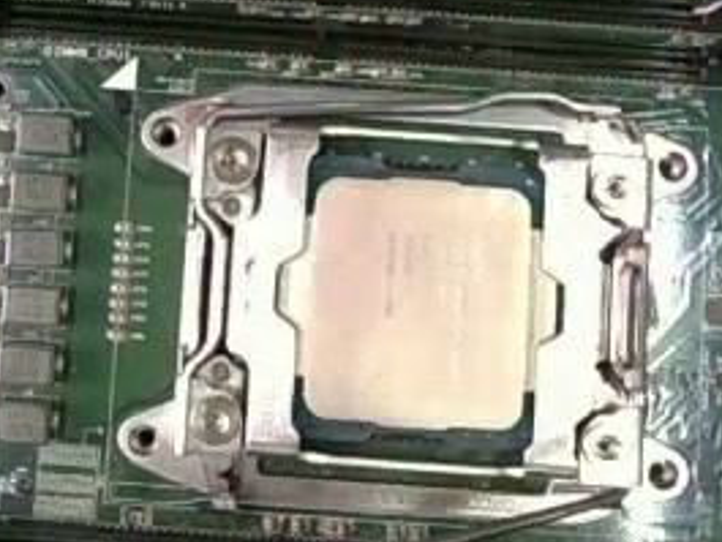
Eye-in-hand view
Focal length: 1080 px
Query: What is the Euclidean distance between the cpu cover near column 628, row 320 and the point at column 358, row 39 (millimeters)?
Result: 70
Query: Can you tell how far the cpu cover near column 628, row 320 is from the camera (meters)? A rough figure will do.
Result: 0.20
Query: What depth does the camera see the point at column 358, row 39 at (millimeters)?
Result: 196
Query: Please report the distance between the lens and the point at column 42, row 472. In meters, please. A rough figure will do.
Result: 0.19
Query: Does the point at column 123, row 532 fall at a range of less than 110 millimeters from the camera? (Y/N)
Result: N
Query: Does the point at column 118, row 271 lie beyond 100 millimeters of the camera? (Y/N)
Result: Y
